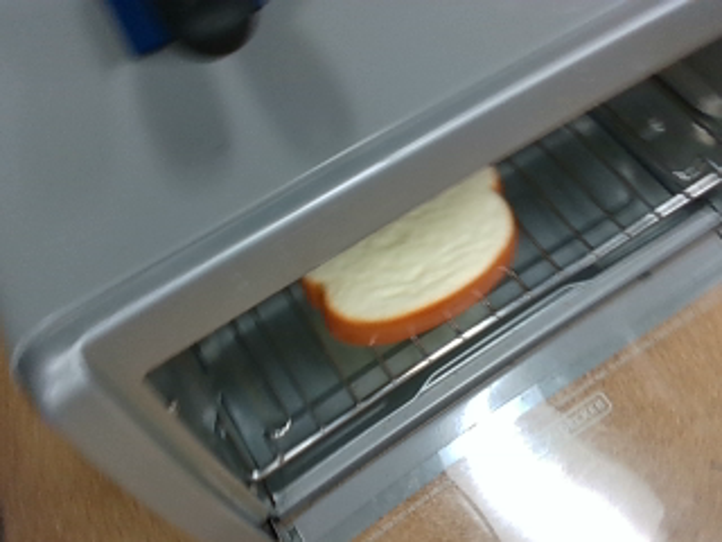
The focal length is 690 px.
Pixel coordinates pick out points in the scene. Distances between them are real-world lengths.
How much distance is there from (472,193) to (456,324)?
60 mm

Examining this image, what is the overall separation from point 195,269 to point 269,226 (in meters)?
0.025

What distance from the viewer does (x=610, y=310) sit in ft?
1.205

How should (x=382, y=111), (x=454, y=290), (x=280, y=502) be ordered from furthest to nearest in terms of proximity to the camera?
(x=280, y=502), (x=454, y=290), (x=382, y=111)

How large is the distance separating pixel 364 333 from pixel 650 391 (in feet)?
0.698

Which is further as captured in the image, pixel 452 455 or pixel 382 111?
pixel 452 455

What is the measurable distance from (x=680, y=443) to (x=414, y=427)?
16.6cm

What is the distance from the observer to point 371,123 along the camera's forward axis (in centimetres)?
21.9

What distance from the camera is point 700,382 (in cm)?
41.4

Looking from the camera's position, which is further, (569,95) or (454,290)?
(454,290)

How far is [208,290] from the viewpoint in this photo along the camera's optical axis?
208mm

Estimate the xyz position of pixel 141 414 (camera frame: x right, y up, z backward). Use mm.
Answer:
(-74, -46, -220)

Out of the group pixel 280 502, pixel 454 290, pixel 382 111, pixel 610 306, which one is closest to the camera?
pixel 382 111

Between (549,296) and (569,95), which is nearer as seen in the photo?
(569,95)

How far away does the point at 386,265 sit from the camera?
11.75 inches

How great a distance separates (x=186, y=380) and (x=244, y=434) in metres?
0.042

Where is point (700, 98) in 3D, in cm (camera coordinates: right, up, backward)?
(16.3, 8.5, -34.6)

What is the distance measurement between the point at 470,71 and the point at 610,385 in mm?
261

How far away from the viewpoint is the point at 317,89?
22.7cm

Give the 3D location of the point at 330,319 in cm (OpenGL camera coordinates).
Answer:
(-1.8, -2.1, -29.6)

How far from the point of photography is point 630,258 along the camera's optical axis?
14.20 inches

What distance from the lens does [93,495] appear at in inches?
16.78

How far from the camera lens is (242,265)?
0.685ft
